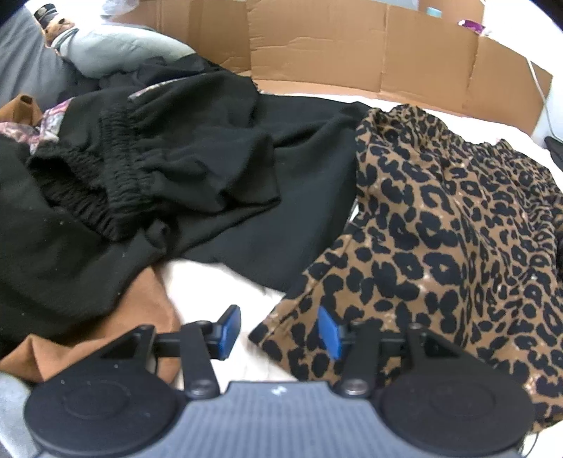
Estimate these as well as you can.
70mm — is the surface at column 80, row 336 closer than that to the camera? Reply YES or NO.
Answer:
NO
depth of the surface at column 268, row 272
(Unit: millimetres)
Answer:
~199mm
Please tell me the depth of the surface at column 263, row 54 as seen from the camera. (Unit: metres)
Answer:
~0.477m
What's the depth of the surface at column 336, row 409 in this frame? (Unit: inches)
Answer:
~2.1in
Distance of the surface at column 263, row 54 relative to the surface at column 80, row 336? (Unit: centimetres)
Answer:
~62.4cm
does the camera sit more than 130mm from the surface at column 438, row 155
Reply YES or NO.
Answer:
YES
